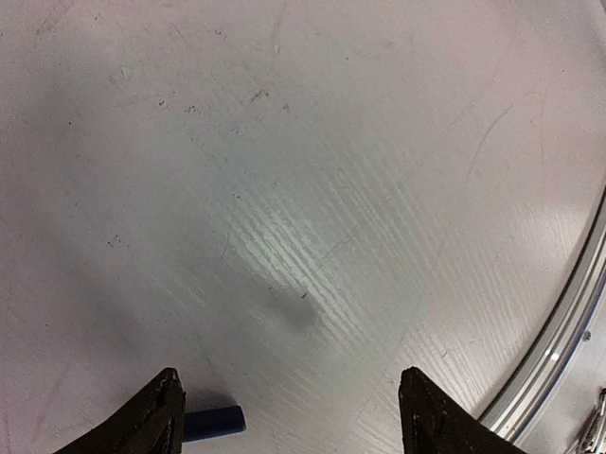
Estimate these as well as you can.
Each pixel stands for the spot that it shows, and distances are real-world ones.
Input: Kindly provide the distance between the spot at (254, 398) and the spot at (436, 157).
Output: Somewhere around 13.1 centimeters.
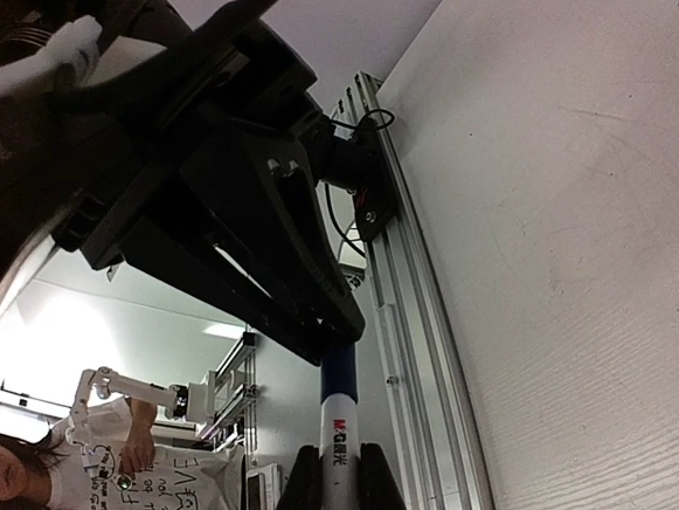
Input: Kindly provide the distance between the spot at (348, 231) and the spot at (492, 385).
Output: Somewhere around 31.7 centimeters.
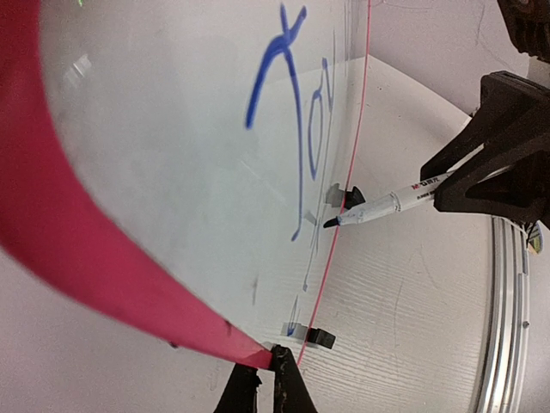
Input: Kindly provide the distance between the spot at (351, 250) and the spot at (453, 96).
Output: Somewhere around 47.4 centimeters.
